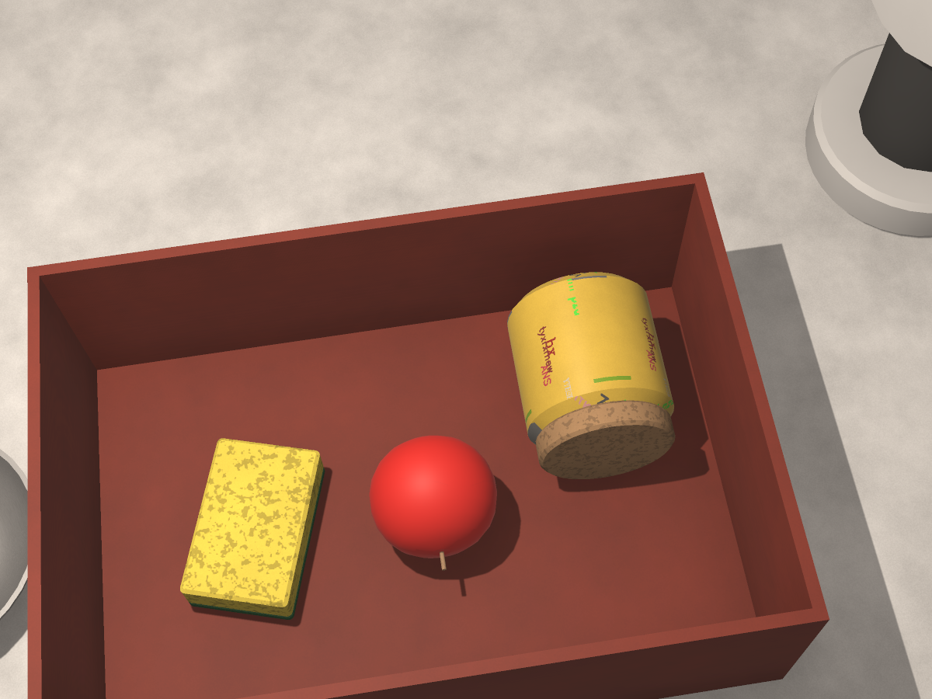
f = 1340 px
Find the depth of pixel (106, 561). Roughly is fine. Answer: Approx. 31 in.
Estimate the distance from the camera to the jar at pixel (591, 376). Roughly is fine. Answer: Approx. 29 in.
For this image, determine the depth of the sponge at pixel (254, 529). Roughly is fine. Answer: Approx. 30 in.
How far into the scene is pixel (429, 12), counting from the camera? Roughly is fine. Answer: Approx. 38 in.
Who's farther from the camera here, pixel (22, 505) or pixel (656, 669)? Answer: Pixel (22, 505).
Pixel (753, 269) nearer to the lens than pixel (647, 376)? True or false? Answer: False.
If you measured straight from the jar at pixel (591, 376) to the sponge at pixel (254, 529) with a ruler, what would you get? Roughly is fine. Answer: Approx. 8 in.
